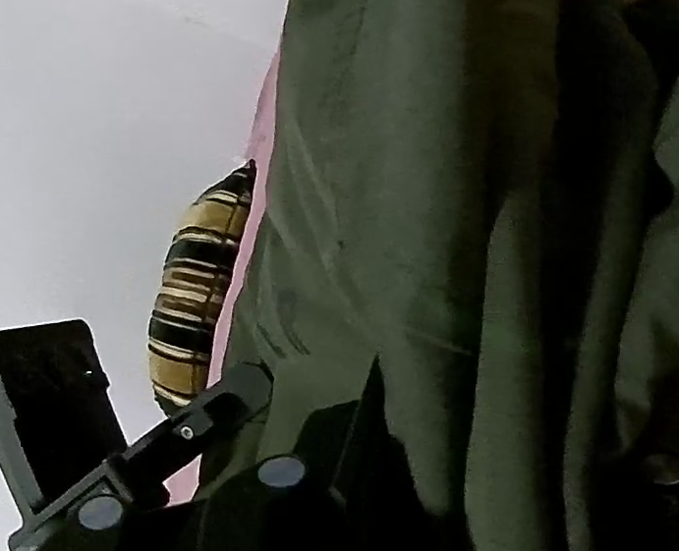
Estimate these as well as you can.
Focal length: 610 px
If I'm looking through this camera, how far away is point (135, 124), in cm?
Approximately 133.4 centimetres

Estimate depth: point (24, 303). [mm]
Approximately 1247 millimetres

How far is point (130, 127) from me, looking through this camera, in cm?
Approximately 132.9 centimetres

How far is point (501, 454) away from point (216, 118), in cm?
Approximately 141.3 centimetres

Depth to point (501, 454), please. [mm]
Approximately 86 millimetres

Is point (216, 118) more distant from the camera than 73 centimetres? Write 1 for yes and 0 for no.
1

